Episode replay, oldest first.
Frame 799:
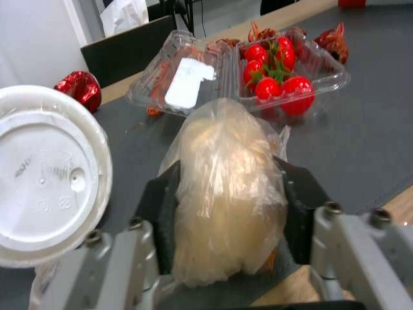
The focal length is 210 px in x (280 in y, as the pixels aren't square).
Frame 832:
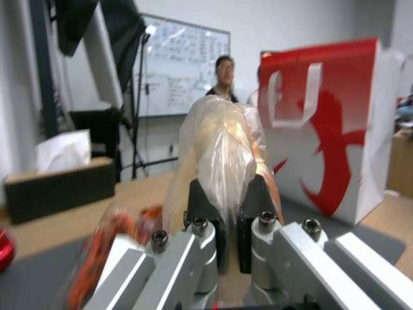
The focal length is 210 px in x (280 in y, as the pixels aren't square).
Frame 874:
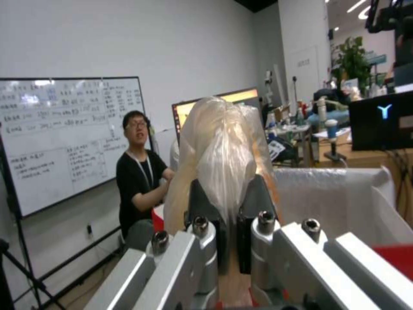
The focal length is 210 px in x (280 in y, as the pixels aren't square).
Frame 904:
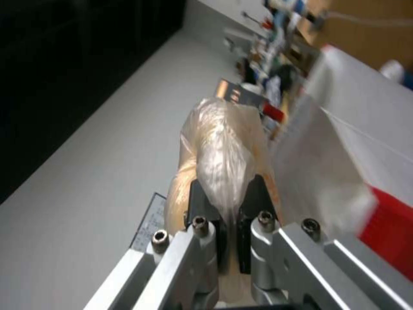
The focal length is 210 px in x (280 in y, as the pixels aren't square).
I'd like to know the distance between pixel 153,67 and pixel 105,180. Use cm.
229.0 cm
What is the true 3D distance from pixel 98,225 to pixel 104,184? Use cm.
44.7 cm
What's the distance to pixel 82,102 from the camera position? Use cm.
311.6 cm
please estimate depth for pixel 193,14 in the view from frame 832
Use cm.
278.5 cm
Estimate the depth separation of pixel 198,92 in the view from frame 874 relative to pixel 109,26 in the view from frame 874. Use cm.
127.9 cm
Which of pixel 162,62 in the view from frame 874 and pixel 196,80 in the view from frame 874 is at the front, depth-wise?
pixel 162,62 in the view from frame 874
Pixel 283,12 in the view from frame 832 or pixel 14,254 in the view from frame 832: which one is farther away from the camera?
pixel 283,12 in the view from frame 832
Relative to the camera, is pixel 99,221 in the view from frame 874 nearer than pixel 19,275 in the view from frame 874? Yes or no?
no
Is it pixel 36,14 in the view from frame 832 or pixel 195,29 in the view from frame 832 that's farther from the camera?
pixel 195,29 in the view from frame 832
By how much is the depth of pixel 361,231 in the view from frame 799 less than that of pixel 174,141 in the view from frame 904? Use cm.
339.6 cm
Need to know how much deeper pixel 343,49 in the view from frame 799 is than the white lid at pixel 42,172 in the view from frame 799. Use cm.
12.8 cm
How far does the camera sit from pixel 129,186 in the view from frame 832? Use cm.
67.0 cm
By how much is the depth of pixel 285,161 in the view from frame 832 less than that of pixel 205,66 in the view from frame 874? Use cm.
341.8 cm
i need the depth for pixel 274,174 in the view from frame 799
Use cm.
9.6 cm
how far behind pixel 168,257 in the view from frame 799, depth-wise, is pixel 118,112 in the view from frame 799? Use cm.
26.3 cm
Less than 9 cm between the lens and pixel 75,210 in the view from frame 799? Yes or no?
no
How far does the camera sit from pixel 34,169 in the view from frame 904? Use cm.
246.3 cm
